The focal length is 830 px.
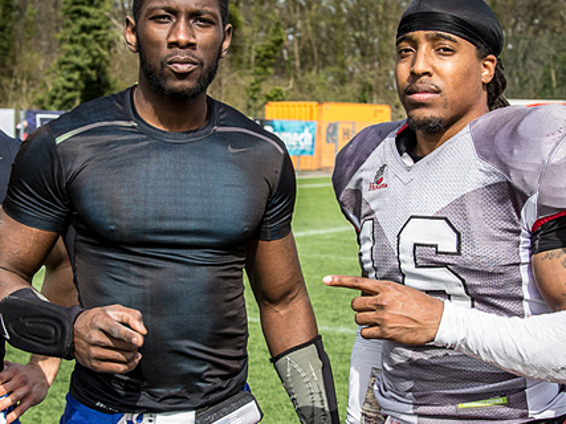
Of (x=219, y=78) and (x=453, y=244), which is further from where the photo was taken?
(x=219, y=78)

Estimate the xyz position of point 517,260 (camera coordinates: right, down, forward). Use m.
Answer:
(0.64, 0.13, 2.24)

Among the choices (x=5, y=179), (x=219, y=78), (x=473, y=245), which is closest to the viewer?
(x=473, y=245)

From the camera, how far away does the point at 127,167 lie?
242cm

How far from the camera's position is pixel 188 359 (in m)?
2.44

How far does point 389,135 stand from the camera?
8.64 feet

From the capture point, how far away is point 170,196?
94.9 inches

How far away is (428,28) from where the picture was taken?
2395 mm

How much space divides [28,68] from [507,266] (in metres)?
33.0

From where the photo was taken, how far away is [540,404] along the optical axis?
7.55ft

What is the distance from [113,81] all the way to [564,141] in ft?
94.3

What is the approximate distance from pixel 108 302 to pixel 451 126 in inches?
44.0

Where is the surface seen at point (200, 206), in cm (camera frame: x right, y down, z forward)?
(-24, -2, 242)

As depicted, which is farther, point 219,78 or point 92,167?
point 219,78

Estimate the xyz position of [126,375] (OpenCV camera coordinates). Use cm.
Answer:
(-45, 47, 243)

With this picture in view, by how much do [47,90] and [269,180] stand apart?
29167 mm

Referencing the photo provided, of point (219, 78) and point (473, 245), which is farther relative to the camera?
point (219, 78)

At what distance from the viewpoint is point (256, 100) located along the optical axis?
1346 inches

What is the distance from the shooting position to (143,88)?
2.53 meters

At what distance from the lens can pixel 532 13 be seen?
37.2 meters

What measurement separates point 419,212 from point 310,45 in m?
37.7

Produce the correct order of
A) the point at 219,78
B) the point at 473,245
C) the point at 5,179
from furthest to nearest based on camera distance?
1. the point at 219,78
2. the point at 5,179
3. the point at 473,245

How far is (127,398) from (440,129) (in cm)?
118
